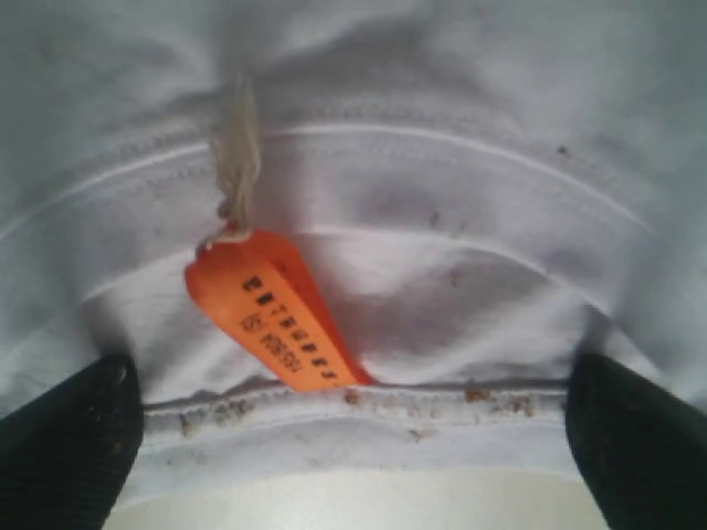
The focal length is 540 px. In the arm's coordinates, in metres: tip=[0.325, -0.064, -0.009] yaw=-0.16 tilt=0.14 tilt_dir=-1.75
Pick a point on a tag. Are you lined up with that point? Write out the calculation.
Tag: pixel (277, 315)
Going straight down, the gripper lands at: (359, 396)
Error right in the image ≈ -0.014 m
Error up in the image ≈ 0.032 m
Image right, in the arm's axes = (cos(yaw), sin(yaw)) = (cos(-0.16), sin(-0.16)) = (0.987, -0.159)
Image up, in the arm's axes = (-sin(yaw), cos(yaw)) = (0.159, 0.987)
Move = error right × image right + error up × image up = -0.014 × (0.987, -0.159) + 0.032 × (0.159, 0.987) = (-0.009, 0.034) m
New position = tip + move = (0.325, -0.064) + (-0.009, 0.034) = (0.316, -0.030) m
Distance to move = √((-0.009)² + 0.034²) = 0.035 m
Lined up (within 0.02 m)? 0.035 ≥ 0.02, so no
